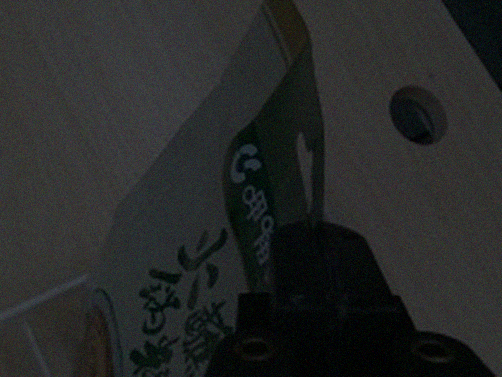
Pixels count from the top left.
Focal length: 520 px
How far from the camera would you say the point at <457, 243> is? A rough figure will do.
37 centimetres
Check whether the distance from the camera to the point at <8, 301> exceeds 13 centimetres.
Yes
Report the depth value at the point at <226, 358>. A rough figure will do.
7 centimetres
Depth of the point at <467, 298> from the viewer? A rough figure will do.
36 centimetres
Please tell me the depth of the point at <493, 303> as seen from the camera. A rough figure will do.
36 centimetres
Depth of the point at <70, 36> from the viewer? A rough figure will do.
35 centimetres
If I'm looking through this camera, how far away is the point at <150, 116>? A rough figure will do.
34 centimetres
